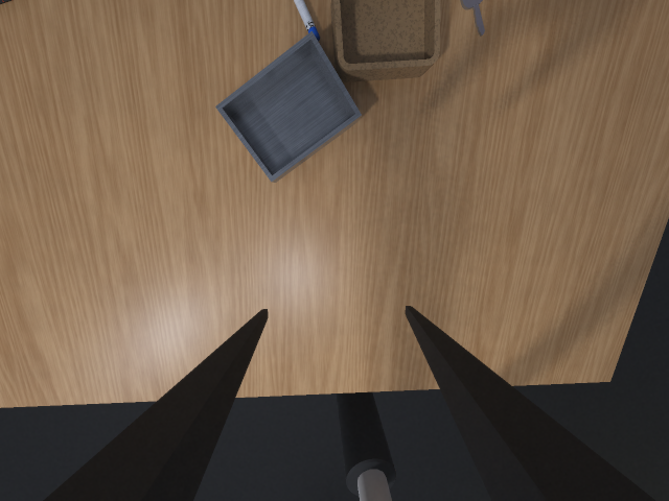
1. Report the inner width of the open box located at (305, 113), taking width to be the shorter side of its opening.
Approximately 0.08 meters
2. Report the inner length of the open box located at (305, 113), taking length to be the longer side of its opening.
Approximately 0.12 meters
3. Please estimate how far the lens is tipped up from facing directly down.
Approximately 15 deg
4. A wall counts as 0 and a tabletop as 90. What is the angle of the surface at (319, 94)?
Approximately 90 deg
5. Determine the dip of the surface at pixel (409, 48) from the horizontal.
Approximately 0 deg
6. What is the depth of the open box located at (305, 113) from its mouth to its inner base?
Approximately 0.03 meters
